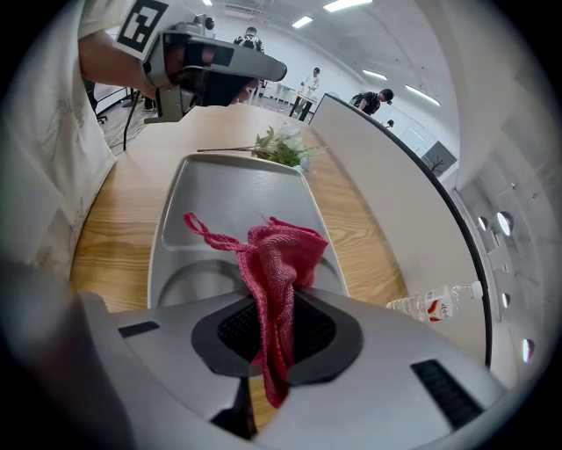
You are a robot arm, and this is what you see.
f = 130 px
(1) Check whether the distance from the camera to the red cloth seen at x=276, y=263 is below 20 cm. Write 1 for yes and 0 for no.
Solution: 1
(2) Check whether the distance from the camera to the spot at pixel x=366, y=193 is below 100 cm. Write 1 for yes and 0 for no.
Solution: 1
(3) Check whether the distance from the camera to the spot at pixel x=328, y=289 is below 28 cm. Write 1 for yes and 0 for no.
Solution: 1
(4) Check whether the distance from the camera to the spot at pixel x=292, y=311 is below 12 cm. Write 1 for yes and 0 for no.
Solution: 1
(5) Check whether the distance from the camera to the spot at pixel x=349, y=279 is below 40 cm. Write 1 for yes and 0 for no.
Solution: 1
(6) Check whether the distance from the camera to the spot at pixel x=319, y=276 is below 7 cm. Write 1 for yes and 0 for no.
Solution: 0
